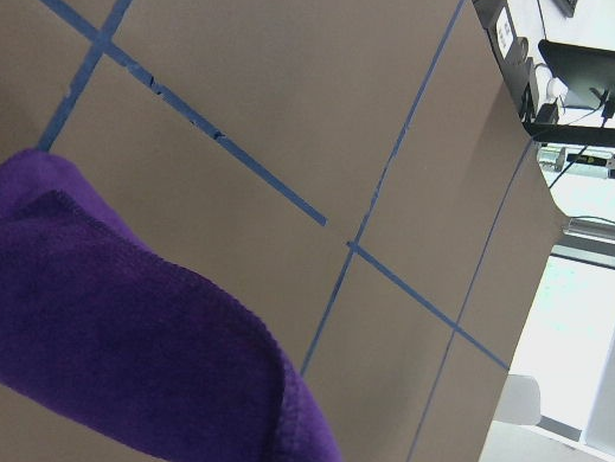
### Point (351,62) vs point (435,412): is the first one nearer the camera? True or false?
True

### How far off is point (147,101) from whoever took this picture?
Roughly 383 millimeters

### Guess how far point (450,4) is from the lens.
Roughly 634 millimeters

